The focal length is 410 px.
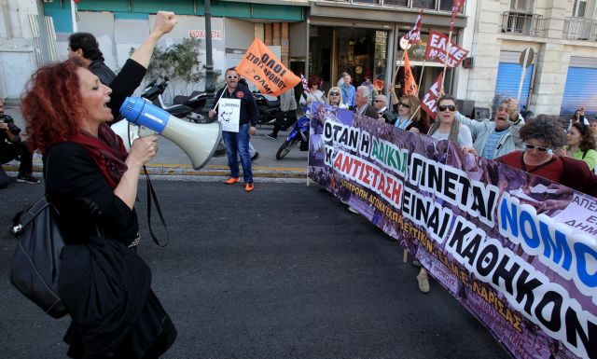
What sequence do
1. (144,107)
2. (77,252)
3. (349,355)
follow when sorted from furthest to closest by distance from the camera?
1. (349,355)
2. (144,107)
3. (77,252)

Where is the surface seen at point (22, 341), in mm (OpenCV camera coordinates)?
(-1961, 1154, 2893)

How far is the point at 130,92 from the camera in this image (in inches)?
87.1

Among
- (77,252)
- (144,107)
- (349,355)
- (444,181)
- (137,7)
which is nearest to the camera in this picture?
(77,252)

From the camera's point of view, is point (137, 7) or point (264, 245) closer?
point (264, 245)

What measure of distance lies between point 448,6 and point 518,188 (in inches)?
649

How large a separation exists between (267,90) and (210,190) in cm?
243

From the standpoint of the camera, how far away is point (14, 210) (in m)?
5.31

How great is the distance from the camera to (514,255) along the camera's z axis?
2.68 meters

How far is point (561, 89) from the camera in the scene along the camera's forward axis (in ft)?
63.8

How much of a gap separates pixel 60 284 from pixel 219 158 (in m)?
7.00

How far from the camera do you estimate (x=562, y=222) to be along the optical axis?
7.61ft

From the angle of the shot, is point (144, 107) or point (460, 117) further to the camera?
point (460, 117)

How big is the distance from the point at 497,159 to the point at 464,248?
3.84 feet

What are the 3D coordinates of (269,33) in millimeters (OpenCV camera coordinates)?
(-1145, -5708, 15852)

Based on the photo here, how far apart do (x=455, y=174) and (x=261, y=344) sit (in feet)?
6.54

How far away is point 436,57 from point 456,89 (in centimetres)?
1061

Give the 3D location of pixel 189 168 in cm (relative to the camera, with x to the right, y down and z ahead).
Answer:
(-202, -21, 757)

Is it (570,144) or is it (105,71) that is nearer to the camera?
(105,71)

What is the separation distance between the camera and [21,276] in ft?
5.09

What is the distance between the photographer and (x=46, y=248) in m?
1.57

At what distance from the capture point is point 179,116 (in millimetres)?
10648

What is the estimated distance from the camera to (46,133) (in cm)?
164
